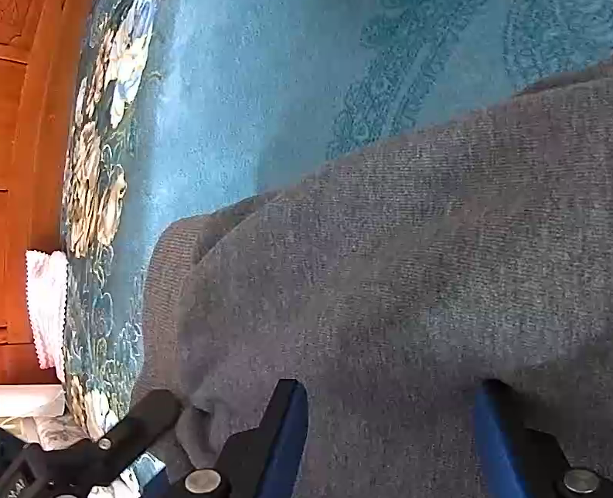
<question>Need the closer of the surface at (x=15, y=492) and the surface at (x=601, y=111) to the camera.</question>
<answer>surface at (x=601, y=111)</answer>
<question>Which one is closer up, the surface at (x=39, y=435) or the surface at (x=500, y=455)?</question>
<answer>surface at (x=500, y=455)</answer>
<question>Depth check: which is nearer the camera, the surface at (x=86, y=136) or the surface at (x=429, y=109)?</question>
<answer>surface at (x=429, y=109)</answer>
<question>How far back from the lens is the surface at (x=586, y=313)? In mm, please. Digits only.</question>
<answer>97</answer>
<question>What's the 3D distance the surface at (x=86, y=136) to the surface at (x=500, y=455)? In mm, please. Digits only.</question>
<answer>785</answer>
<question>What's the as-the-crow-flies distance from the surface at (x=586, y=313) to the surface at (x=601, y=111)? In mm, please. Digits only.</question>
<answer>51</answer>
